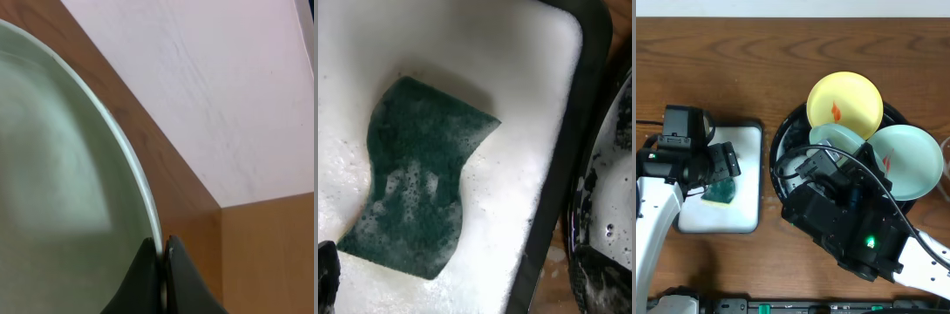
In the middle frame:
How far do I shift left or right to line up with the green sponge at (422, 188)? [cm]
1.9 cm to the left
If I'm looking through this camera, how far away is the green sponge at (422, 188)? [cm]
approx. 17.2 cm
